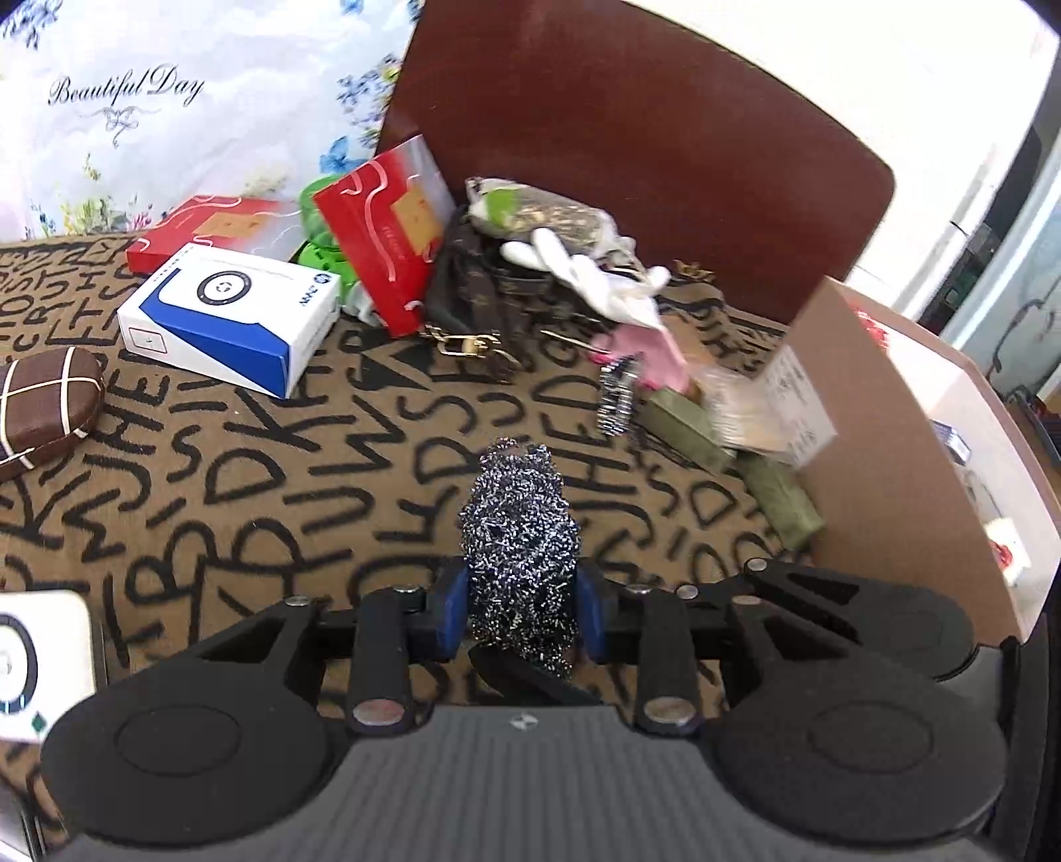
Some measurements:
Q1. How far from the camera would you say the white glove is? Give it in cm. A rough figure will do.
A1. Approximately 31 cm.

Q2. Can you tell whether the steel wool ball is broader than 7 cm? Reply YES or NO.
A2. NO.

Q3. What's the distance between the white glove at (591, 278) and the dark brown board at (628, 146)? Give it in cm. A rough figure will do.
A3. Approximately 14 cm.

